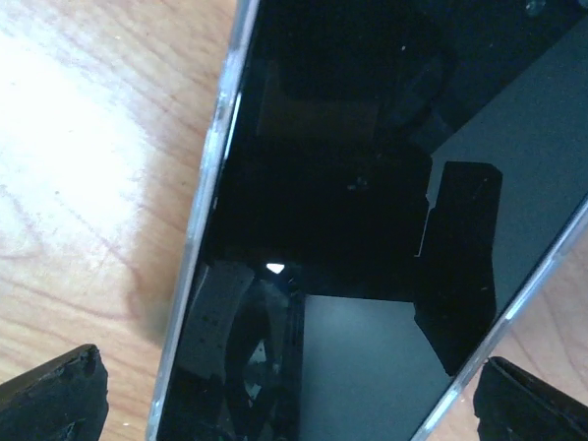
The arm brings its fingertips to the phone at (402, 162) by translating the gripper 0.8in to the right, 2.0in up and 0.1in forward.
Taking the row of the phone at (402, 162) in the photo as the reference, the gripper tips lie below it.
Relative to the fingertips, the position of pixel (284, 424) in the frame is lower.
